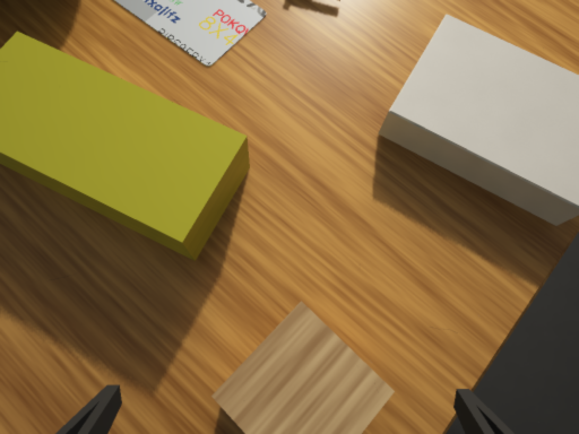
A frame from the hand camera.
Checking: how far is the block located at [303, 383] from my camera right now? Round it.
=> 14 cm or so.
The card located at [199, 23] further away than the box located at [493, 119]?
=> Yep.
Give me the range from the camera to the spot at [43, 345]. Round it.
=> Depth: 18 cm.
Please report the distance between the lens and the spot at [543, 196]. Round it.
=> 20 cm.
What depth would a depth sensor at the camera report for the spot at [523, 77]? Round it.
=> It's roughly 22 cm from the lens.
